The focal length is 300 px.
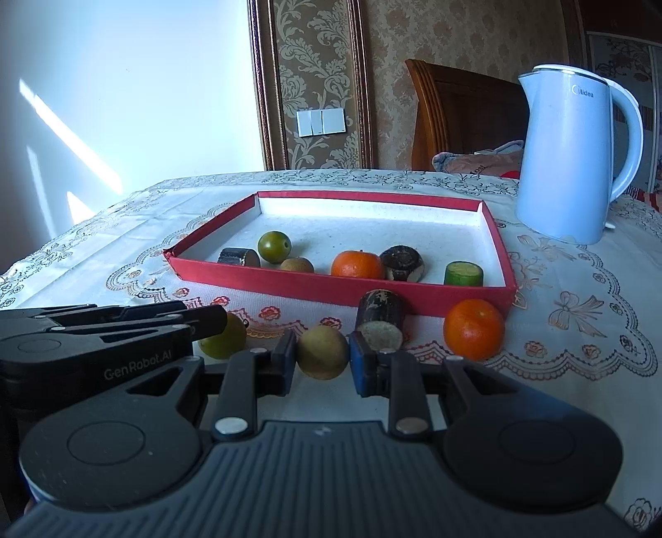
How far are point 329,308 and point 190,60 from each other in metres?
0.97

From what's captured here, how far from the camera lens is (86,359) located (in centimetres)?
7.0

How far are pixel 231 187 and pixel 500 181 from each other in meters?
0.57

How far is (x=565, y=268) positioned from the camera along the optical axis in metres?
0.26

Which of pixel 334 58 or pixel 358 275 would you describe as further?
pixel 334 58

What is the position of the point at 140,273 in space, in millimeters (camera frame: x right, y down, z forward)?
(-220, 15, 327)

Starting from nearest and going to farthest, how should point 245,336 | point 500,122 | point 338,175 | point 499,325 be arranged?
point 499,325
point 245,336
point 338,175
point 500,122

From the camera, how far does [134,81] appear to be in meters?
0.74

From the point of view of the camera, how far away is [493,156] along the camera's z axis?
3.597 ft

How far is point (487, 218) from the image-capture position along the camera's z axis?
312 millimetres

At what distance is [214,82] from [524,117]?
163.0 centimetres

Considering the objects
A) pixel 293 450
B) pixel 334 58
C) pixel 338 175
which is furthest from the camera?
pixel 334 58

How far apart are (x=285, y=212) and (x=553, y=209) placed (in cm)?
37.3

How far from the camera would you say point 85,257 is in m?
0.39

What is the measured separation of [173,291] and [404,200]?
0.947 ft

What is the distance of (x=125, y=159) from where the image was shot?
83.2 cm

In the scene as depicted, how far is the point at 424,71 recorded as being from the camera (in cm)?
104.7

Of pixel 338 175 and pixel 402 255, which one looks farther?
pixel 338 175

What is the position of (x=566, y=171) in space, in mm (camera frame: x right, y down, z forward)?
(309, -115, 287)

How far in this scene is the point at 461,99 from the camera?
1.13 metres

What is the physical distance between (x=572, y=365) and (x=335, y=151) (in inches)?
40.33

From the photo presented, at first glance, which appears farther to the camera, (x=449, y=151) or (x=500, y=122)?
(x=500, y=122)

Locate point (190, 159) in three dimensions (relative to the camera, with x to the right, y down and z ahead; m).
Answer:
(-0.439, -0.339, 0.925)
